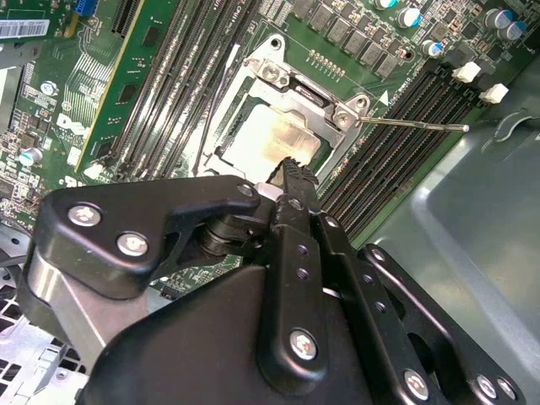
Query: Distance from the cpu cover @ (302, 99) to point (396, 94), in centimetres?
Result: 5.2cm
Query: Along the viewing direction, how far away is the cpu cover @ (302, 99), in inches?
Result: 7.0in
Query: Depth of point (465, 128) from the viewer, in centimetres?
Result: 17.9cm
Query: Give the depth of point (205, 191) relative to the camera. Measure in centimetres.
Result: 10.0cm
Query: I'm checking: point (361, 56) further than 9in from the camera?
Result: no
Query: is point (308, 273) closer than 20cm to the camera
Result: yes
